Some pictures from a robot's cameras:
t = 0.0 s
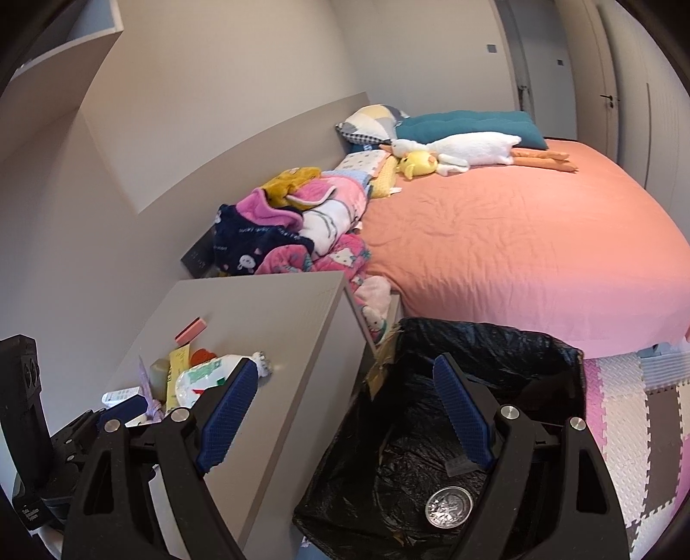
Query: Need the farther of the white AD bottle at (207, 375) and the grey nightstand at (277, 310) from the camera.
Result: The grey nightstand.
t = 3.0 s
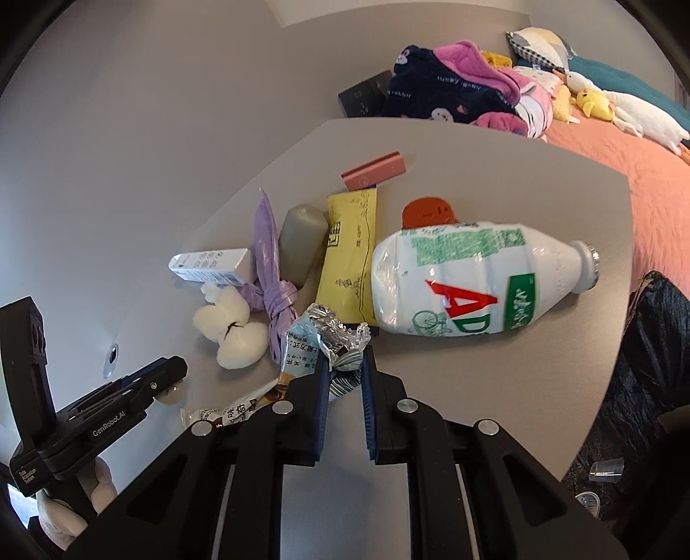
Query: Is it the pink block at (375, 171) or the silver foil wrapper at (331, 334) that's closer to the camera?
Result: The silver foil wrapper.
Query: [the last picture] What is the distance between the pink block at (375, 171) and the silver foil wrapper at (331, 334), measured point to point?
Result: Around 0.188 metres.
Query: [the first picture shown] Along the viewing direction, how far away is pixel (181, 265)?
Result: Around 0.623 metres.
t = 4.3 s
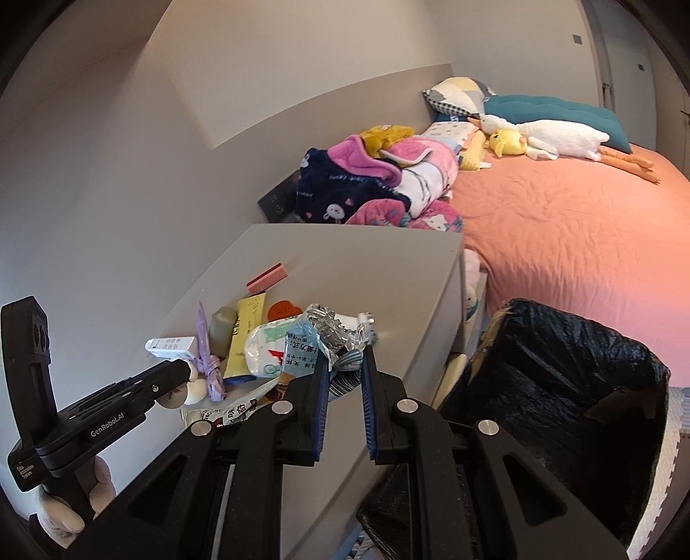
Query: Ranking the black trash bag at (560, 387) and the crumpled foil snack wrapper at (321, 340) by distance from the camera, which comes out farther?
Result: The black trash bag.
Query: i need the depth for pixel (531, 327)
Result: Around 0.319 metres.
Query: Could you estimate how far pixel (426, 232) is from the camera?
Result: Around 0.360 metres.
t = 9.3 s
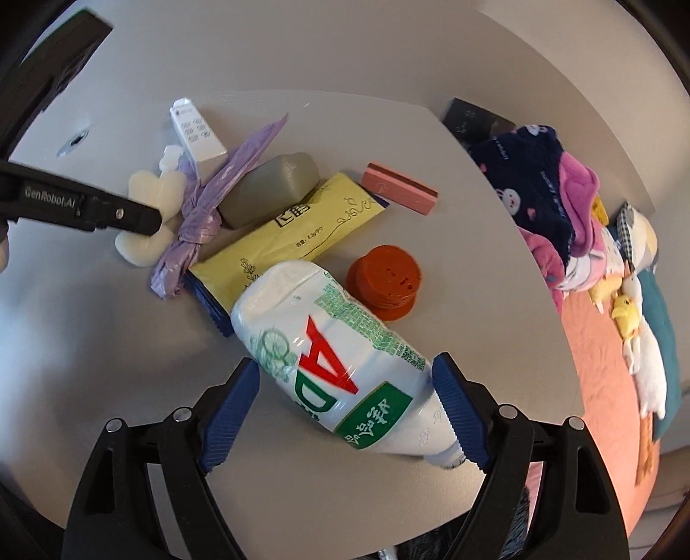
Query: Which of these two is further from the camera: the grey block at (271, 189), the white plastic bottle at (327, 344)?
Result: The grey block.
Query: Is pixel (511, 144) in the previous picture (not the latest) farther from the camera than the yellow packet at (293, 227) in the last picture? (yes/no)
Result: Yes.
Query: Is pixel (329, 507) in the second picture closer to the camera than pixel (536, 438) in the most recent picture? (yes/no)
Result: No.
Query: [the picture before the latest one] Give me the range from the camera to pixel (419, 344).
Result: Around 0.250 metres.
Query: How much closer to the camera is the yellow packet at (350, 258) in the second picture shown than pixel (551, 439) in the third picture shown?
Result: 0.129 metres.
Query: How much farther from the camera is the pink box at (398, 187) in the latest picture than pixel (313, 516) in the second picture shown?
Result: 0.088 metres.
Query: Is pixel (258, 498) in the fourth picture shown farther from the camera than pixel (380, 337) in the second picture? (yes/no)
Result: No.
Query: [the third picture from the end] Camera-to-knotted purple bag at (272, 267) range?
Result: Around 0.187 metres.
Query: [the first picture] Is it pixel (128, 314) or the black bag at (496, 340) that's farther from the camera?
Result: Pixel (128, 314).
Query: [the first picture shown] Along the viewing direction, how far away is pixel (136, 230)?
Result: Around 0.487 metres.
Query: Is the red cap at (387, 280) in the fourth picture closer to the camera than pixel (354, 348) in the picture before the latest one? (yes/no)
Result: No.
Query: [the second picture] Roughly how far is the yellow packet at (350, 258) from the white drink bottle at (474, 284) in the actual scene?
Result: Around 0.085 metres.
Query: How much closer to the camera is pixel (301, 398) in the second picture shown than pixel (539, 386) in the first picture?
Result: 0.255 metres.
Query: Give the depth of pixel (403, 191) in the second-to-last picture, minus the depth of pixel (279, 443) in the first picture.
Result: 0.379 metres.
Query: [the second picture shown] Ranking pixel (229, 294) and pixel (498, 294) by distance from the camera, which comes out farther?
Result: Pixel (229, 294).
